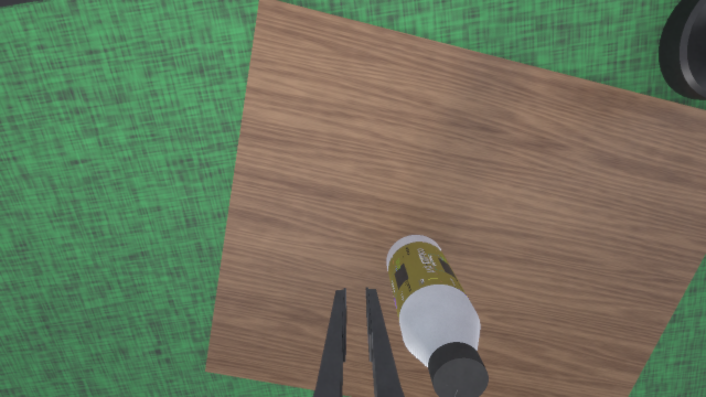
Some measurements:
Distance from camera to the bottle at pixel <436, 317>: does it exceed 60 cm? Answer: No
Depth to the point at <42, 357>, please. In centimetres, please. Round it. Answer: 37 cm
Find the depth of the point at <235, 190>. In centimetres, please. Round it. Answer: 32 cm
Find the distance between the point at <30, 218> and the camera. In centimetres, please. Round it. Answer: 33 cm
Work out how far the point at <646, 120> is from the camera's viewpoint. In centimetres, please. Round it. Answer: 31 cm
The point at <634, 93> closer than 51 cm to the lens? Answer: Yes
In this image, is the point at <616, 329> over 50 cm away from the camera? Answer: No
